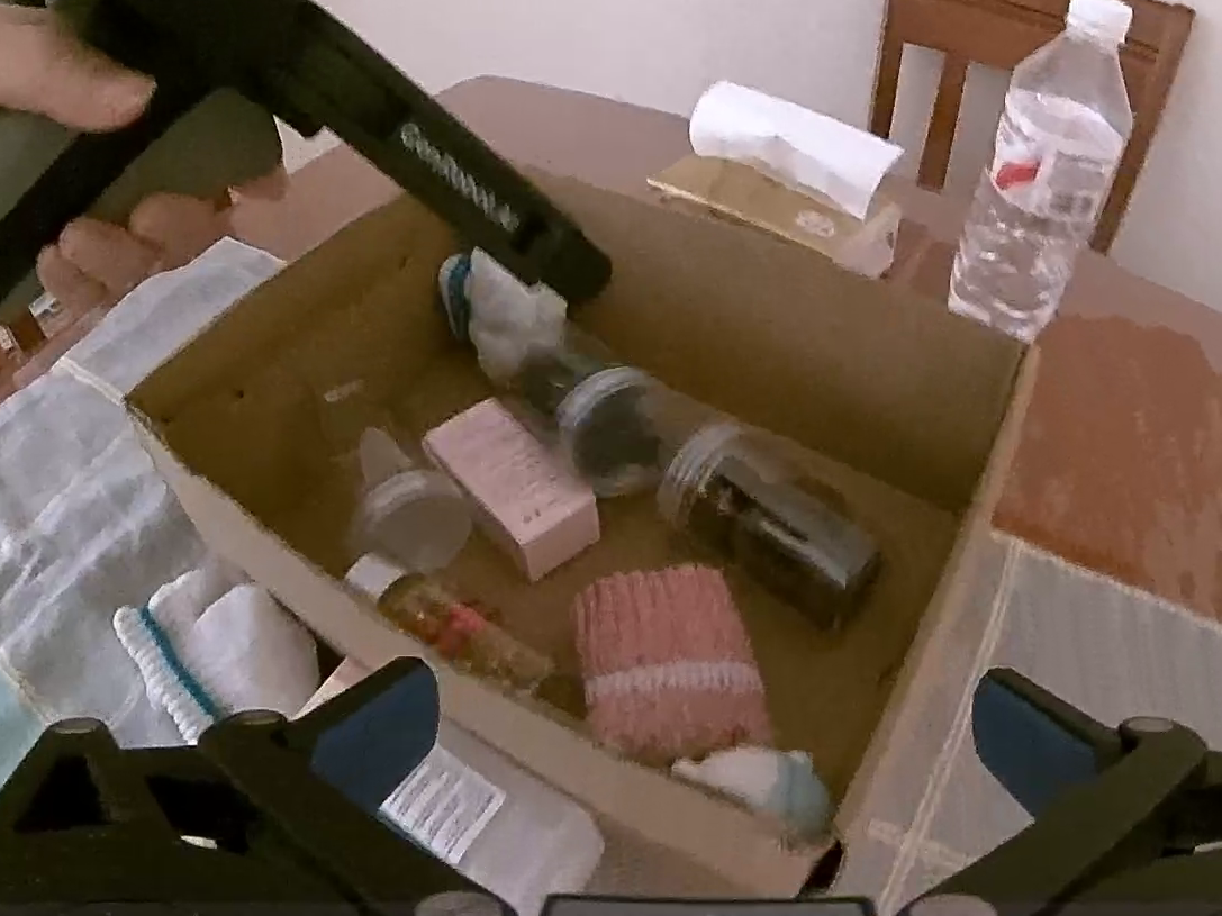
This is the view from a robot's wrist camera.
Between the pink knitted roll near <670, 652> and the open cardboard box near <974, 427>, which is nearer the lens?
pink knitted roll
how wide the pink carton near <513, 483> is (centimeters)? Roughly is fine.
4
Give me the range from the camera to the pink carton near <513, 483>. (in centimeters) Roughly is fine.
35
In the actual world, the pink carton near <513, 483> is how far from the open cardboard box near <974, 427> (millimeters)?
197
